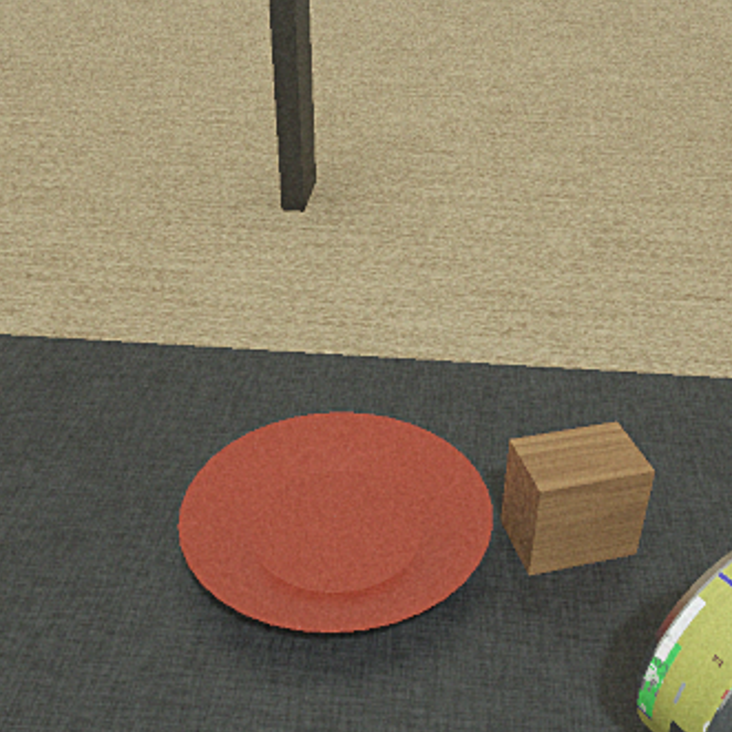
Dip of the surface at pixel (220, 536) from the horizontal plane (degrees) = 21
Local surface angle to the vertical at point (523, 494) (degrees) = 0
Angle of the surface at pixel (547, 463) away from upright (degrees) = 90
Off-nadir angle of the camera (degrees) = 56
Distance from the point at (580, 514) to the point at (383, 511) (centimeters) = 9
